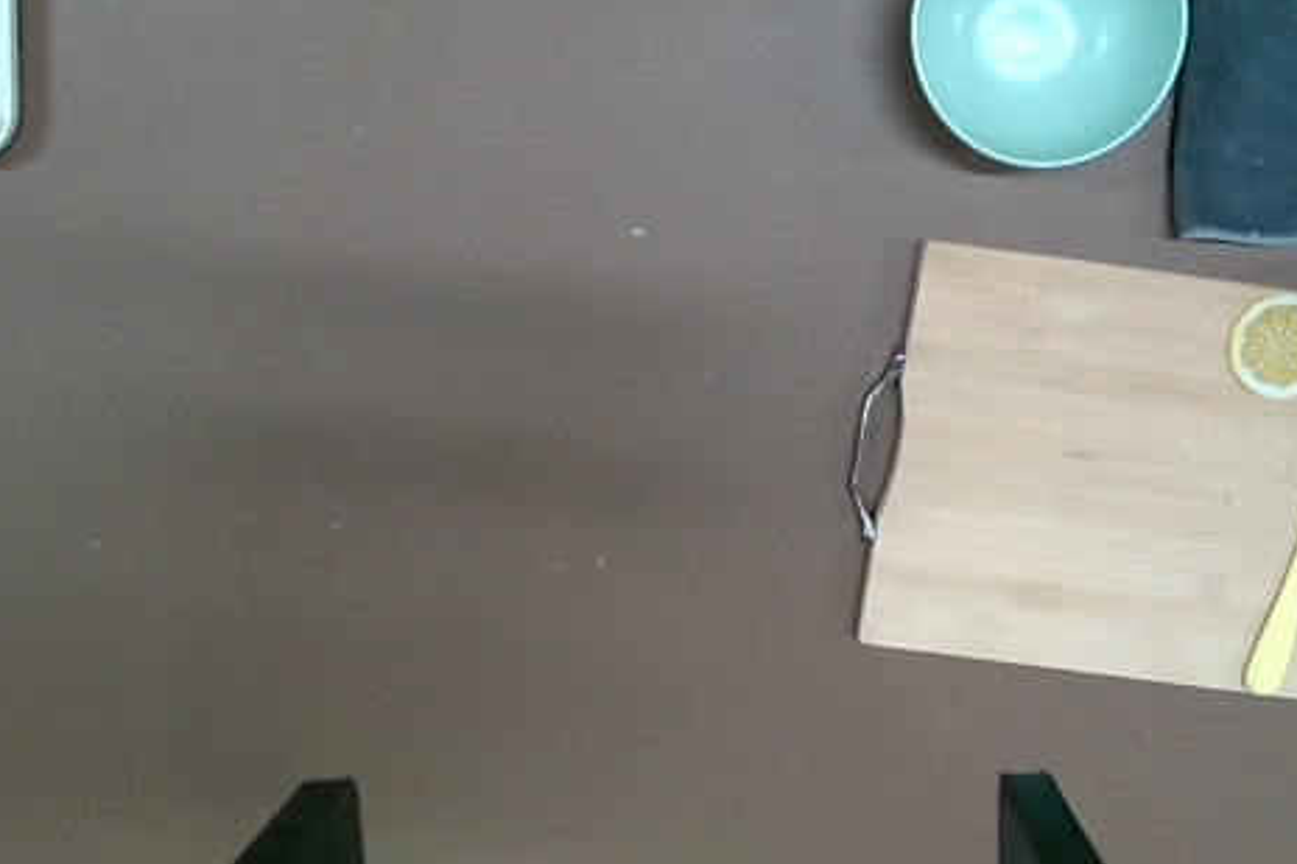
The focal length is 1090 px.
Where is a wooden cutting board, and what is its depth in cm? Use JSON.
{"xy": [1094, 504], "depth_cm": 61.5}
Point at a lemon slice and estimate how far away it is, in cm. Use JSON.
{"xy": [1287, 339], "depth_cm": 59.0}
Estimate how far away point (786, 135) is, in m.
0.580
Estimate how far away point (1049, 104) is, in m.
0.561
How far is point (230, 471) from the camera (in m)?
0.623
